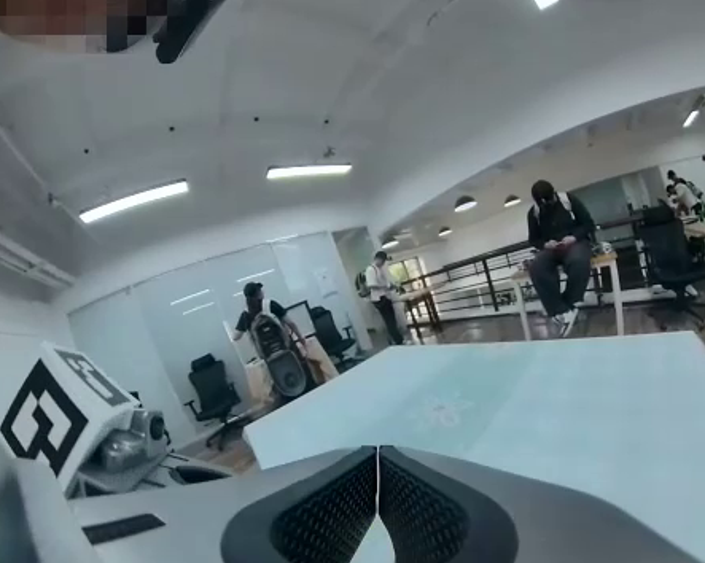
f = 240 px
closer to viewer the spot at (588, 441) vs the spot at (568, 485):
spot at (568, 485)
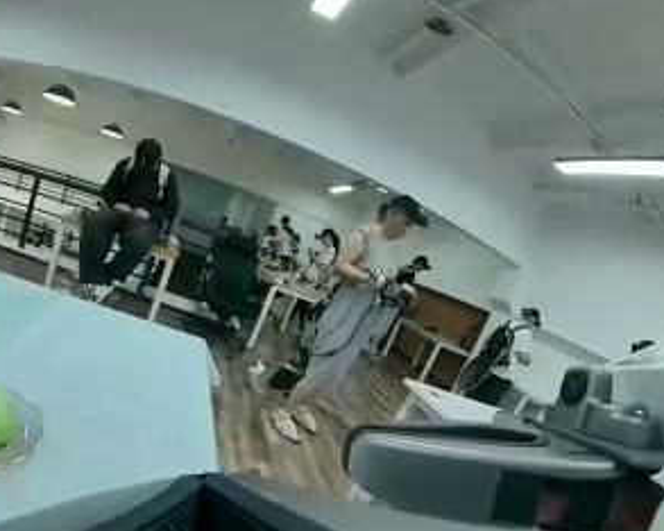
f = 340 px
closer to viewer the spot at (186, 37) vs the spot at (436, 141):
spot at (186, 37)
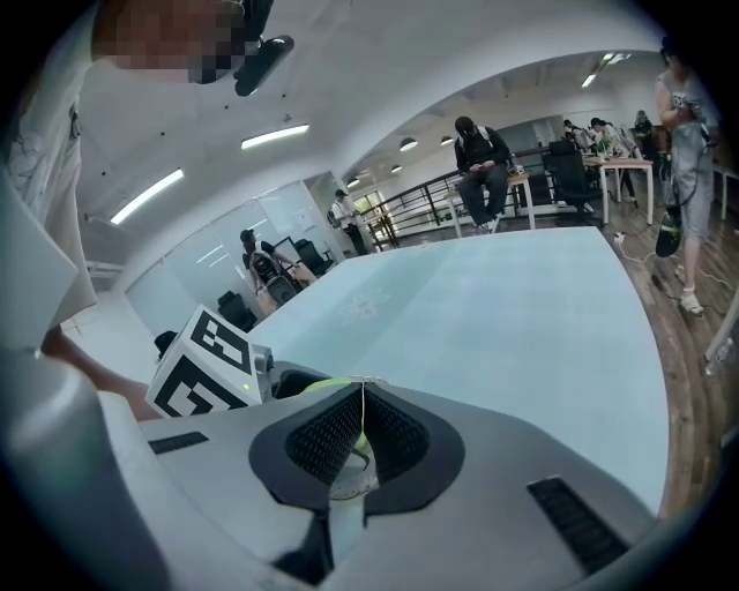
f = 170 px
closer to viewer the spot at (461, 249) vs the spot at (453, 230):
spot at (461, 249)
